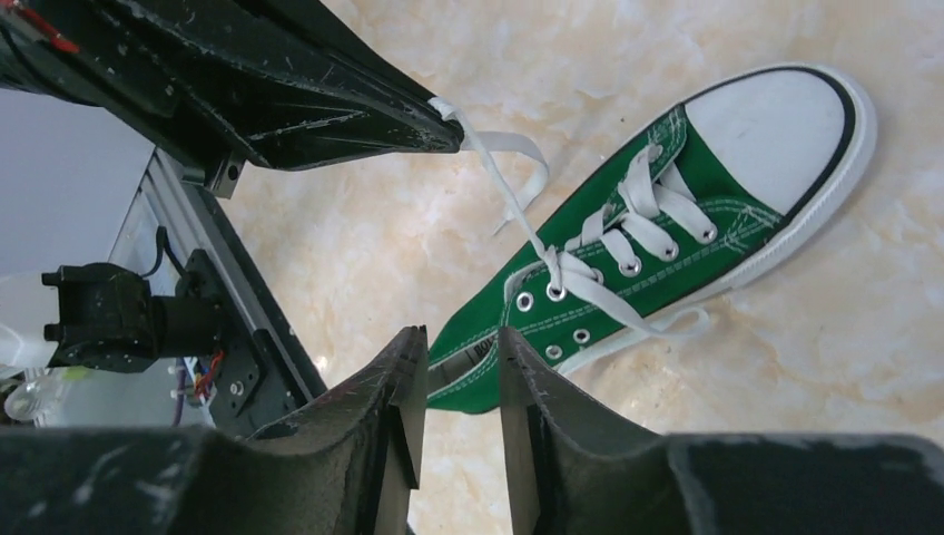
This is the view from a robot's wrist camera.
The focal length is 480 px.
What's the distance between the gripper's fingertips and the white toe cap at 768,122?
Around 16.2 centimetres
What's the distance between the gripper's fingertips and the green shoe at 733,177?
Around 14.2 centimetres
